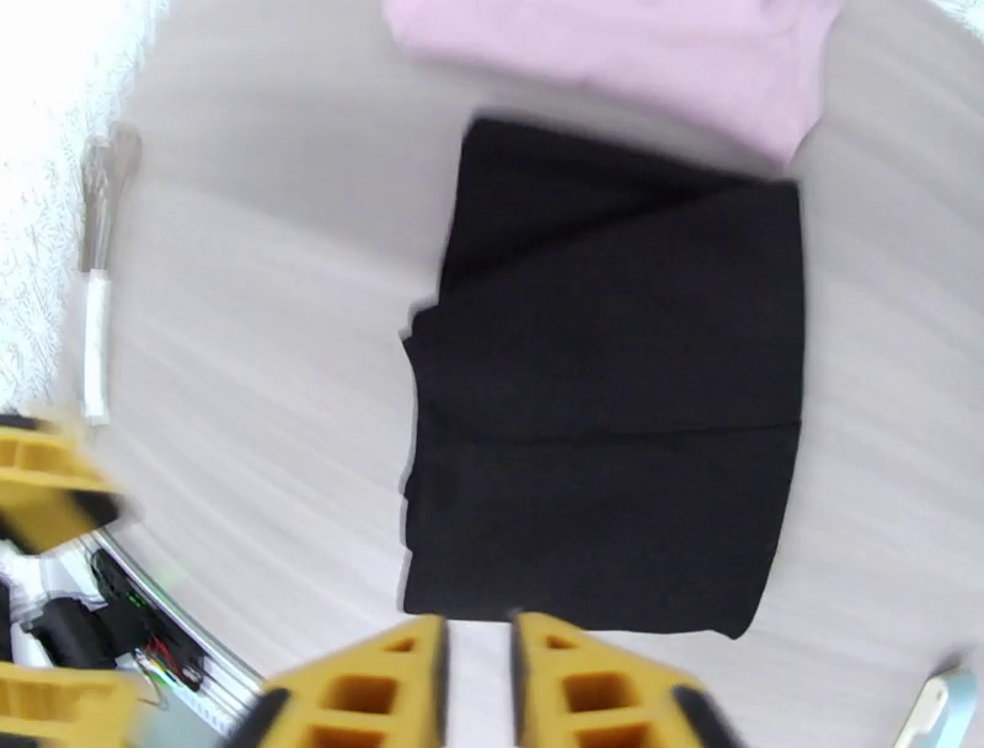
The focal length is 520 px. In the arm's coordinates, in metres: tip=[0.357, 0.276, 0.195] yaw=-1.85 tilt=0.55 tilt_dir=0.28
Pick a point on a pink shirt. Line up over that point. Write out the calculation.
Pink shirt: at (732, 65)
Spot straight below the gripper: (599, 474)
Offset right in the image ≈ 0.089 m
Offset up in the image ≈ 0.225 m
Image right, in the arm's axes = (cos(yaw), sin(yaw)) = (cos(-1.85), sin(-1.85)) = (-0.276, -0.961)
Image up, in the arm's axes = (-sin(yaw), cos(yaw)) = (0.961, -0.276)
Move = offset right · image right + offset up · image up = 0.089 · (-0.276, -0.961) + 0.225 · (0.961, -0.276) = (0.192, -0.148) m
New position = tip + move = (0.357, 0.276) + (0.192, -0.148) = (0.549, 0.128) m
Length of the move = √(0.192² + (-0.148)²) = 0.242 m
Lined up before moving (within 0.02 m)? 0.242 ≥ 0.02, so no
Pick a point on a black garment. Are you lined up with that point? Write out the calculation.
Black garment: at (607, 354)
Spot straight below the gripper: (599, 474)
Offset right in the image ≈ 0.004 m
Offset up in the image ≈ 0.058 m
Image right, in the arm's axes = (cos(yaw), sin(yaw)) = (cos(-1.85), sin(-1.85)) = (-0.276, -0.961)
Image up, in the arm's axes = (-sin(yaw), cos(yaw)) = (0.961, -0.276)
Move = offset right · image right + offset up · image up = 0.004 · (-0.276, -0.961) + 0.058 · (0.961, -0.276) = (0.055, -0.020) m
New position = tip + move = (0.357, 0.276) + (0.055, -0.020) = (0.412, 0.256) m
Length of the move = √(0.055² + (-0.020)²) = 0.059 m
Lined up (within 0.02 m)? 0.059 ≥ 0.02, so no
